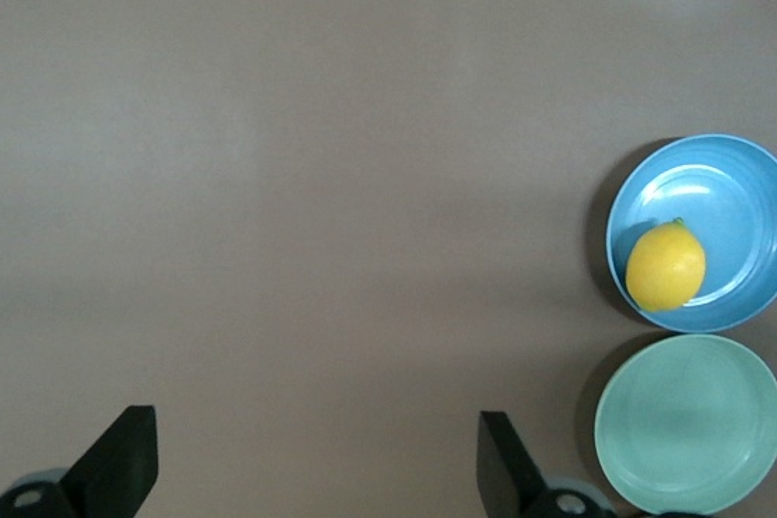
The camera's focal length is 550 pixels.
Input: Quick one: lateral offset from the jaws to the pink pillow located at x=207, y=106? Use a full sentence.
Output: This photo doesn't show any pink pillow.
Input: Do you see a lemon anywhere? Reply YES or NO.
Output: YES.
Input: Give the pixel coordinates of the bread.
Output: I can't tell, because I don't see any bread.
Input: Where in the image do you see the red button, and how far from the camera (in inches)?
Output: I don't see any red button in this image.
